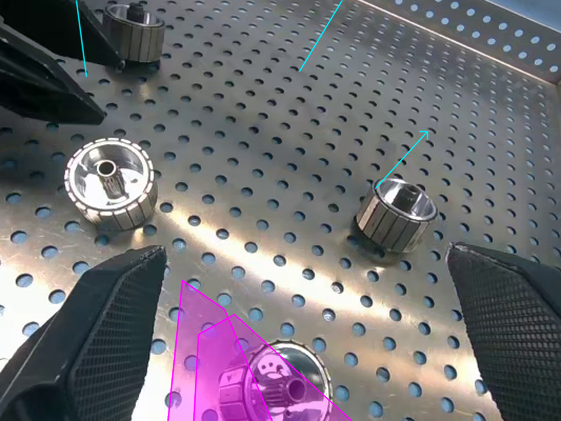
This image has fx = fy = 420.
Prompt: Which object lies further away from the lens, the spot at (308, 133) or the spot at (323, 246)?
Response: the spot at (308, 133)

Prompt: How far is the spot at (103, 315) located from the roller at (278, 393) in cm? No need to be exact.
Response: 9 cm

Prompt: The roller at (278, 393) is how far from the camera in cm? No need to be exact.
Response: 14 cm

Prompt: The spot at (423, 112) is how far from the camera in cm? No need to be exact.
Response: 32 cm

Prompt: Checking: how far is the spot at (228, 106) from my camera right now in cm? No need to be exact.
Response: 26 cm

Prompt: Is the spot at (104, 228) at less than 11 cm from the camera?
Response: no

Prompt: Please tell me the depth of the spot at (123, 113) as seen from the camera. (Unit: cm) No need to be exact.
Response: 23 cm

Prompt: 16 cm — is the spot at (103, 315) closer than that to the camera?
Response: yes

